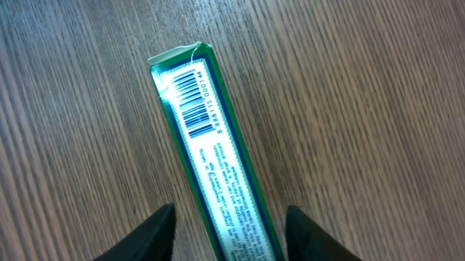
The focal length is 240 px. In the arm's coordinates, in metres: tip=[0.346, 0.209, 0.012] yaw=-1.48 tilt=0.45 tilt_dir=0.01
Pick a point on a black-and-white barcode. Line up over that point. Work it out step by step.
Black-and-white barcode: pixel (196, 117)
Going straight down, the gripper lands at: (229, 216)
Gap right in the image ≈ -0.013 m
Gap up in the image ≈ 0.038 m
Image right, in the arm's axes = (cos(yaw), sin(yaw)) = (cos(-1.48), sin(-1.48)) = (0.091, -0.996)
Image up, in the arm's axes = (-sin(yaw), cos(yaw)) = (0.996, 0.091)
Move = gap right × image right + gap up × image up = -0.013 × (0.091, -0.996) + 0.038 × (0.996, 0.091) = (0.037, 0.016) m
Goal = tip + move = (0.346, 0.209) + (0.037, 0.016) = (0.383, 0.225) m
Distance to move = √(0.037² + 0.016²) = 0.040 m
Lined up already (within 0.02 m)? 0.040 ≥ 0.02, so no
